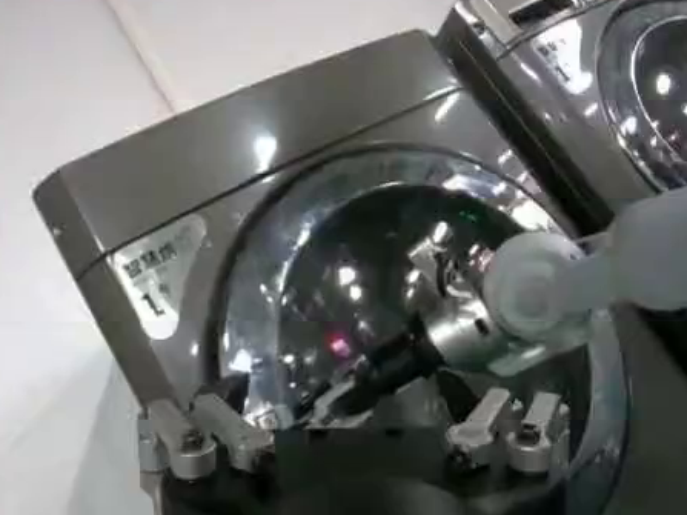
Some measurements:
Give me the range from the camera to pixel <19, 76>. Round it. 161 cm.
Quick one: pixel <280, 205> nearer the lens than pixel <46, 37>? Yes.
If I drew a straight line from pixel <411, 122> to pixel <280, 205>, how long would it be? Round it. 27 cm.
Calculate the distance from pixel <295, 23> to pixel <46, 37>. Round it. 90 cm.
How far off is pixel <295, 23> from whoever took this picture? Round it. 201 cm.
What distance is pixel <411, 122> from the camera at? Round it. 80 cm.
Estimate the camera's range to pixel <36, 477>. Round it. 119 cm.
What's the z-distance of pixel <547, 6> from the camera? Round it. 98 cm.
